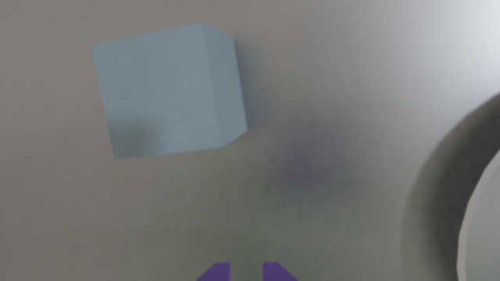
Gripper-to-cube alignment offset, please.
Left: 29 millimetres; up: 65 millimetres
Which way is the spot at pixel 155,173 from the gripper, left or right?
Left
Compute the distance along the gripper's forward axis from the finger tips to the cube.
Approx. 19 millimetres
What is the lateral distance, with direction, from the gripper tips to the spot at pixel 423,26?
Right: 81 millimetres
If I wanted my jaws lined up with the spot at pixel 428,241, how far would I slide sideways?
Right: 91 millimetres
